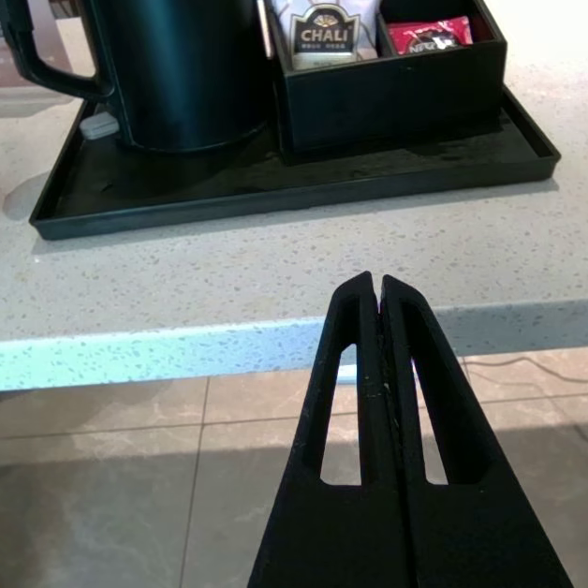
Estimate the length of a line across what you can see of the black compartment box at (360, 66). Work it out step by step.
Physical size: about 17.1 cm
Endpoints: (275, 70), (505, 61)
Apparent size = sqrt((505 - 275)^2 + (70 - 61)^2) = 230 px
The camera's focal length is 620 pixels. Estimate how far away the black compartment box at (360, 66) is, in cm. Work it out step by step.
Depth = focal length * physical size / apparent size = 620 * 17.1 / 230 = 46.1 cm
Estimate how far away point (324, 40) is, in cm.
46.9
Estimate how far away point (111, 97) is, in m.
0.461
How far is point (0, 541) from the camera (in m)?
1.260
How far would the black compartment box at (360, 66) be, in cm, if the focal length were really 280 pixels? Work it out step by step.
Depth = focal length * physical size / apparent size = 280 * 17.1 / 230 = 20.8 cm
